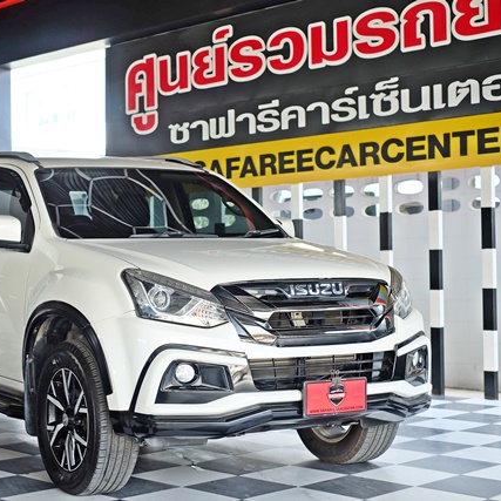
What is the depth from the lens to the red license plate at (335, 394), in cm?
484.4
